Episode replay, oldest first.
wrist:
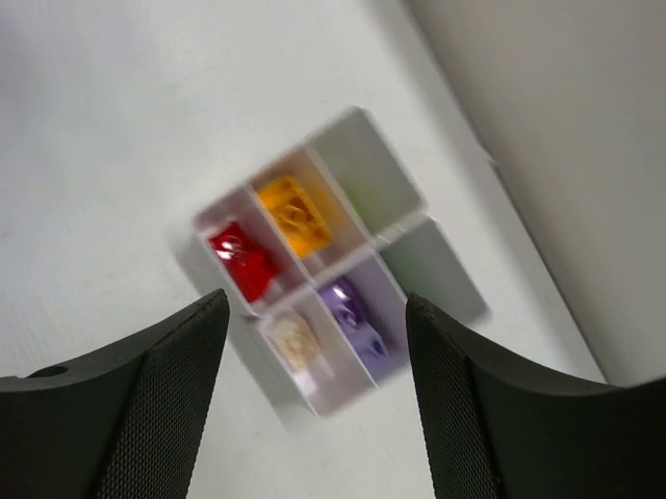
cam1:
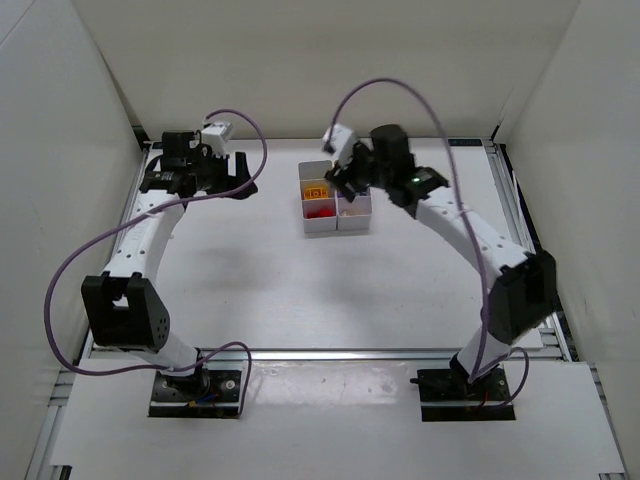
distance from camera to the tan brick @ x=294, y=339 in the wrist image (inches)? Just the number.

13.8

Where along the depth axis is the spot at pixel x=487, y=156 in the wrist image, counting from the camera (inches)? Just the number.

20.0

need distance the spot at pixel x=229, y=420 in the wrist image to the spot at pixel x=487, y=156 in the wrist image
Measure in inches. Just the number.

16.5

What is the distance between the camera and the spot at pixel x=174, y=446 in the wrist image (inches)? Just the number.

3.9

